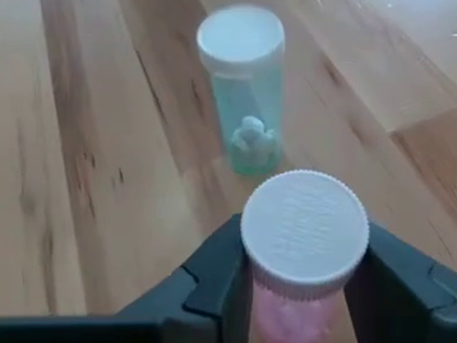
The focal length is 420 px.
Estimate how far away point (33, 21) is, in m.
0.239
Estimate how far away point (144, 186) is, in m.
0.167
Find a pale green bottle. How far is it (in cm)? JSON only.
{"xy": [247, 91], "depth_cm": 12.8}
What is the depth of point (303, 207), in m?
0.086
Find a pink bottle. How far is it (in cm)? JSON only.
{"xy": [294, 263], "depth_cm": 7.8}
